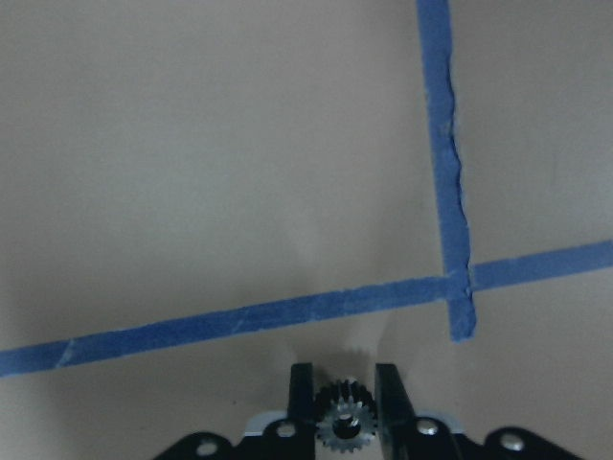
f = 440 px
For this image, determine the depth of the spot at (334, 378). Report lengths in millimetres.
I'd estimate 161 millimetres.
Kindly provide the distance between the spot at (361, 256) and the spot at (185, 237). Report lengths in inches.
~2.4 inches
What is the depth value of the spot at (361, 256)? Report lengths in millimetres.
About 152 millimetres from the camera.
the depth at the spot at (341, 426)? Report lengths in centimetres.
Depth: 15.0 centimetres.
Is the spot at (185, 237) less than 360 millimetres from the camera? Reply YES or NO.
YES
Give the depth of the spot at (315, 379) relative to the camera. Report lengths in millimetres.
The spot at (315, 379) sits about 161 millimetres away.
